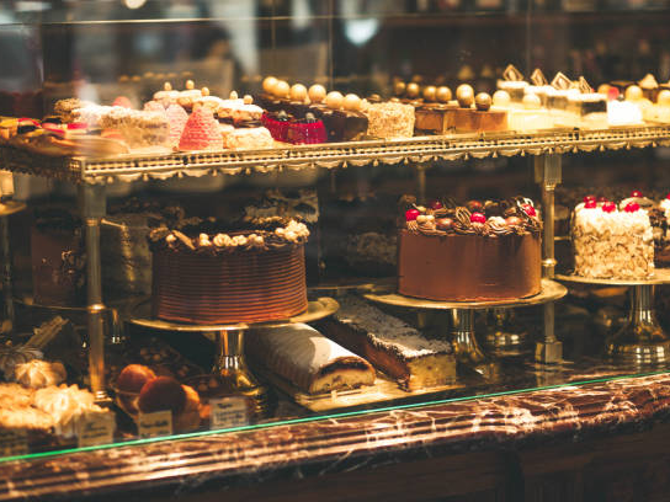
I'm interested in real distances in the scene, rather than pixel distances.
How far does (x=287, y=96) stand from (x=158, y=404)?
134cm

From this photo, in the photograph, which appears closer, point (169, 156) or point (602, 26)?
point (169, 156)

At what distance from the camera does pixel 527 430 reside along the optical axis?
3450 millimetres

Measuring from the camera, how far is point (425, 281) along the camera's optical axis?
374 cm

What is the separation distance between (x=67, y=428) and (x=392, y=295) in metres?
1.21

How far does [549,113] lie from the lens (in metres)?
4.05

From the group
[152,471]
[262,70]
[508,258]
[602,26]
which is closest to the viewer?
[152,471]

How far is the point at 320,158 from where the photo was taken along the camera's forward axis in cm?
352

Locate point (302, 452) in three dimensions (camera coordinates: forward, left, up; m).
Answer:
(3.24, 0.09, -0.56)

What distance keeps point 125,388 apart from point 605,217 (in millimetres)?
1730

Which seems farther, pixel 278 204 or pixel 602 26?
pixel 602 26

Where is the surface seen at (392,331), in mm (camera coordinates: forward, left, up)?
(3885, -193, -271)

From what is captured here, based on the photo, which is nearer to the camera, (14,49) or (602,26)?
(14,49)

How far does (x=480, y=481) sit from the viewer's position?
11.5ft

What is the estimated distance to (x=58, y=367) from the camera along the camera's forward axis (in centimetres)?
352

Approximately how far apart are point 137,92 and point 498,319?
1.59 meters

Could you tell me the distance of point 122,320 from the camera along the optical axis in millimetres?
3843

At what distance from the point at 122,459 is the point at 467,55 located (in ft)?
8.49

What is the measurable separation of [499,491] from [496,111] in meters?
1.26

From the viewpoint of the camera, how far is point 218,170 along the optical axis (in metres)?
3.35

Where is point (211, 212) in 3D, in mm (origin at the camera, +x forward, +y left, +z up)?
(4350, 465, 146)

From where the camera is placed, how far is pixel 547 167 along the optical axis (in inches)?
154

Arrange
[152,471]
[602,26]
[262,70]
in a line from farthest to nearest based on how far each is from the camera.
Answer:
1. [602,26]
2. [262,70]
3. [152,471]
